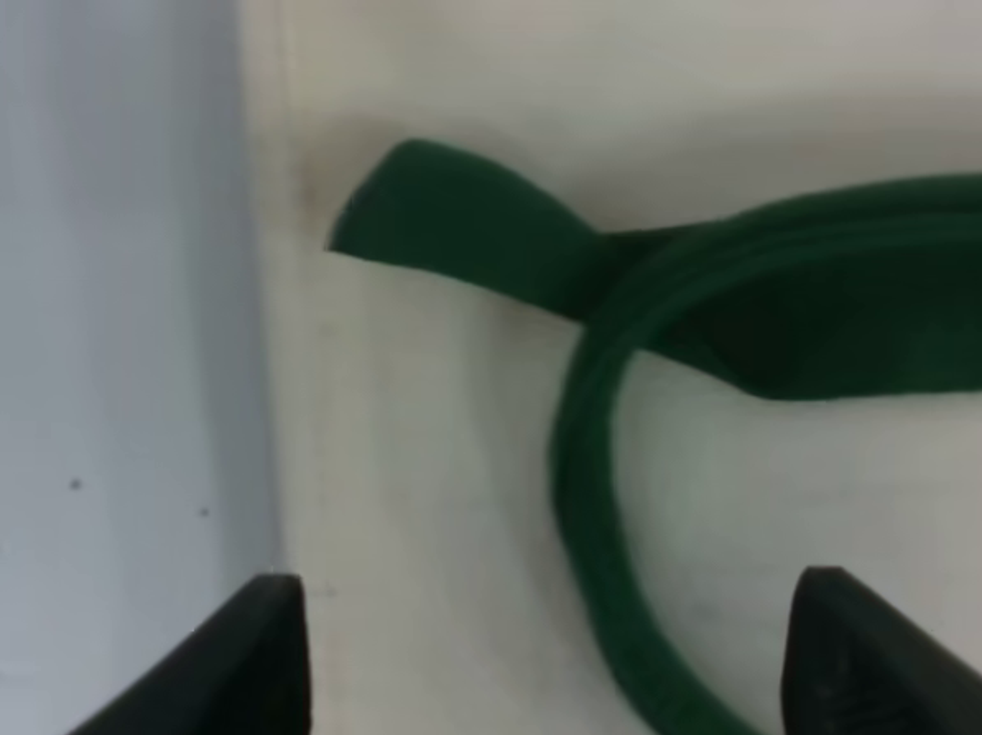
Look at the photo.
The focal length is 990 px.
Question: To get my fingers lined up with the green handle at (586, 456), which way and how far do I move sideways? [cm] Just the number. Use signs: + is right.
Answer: 1.4

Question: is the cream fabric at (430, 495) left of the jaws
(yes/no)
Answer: yes

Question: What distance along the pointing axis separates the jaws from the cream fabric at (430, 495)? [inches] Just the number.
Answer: 4.7

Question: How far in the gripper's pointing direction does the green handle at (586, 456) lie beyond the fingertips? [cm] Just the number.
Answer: 11.5

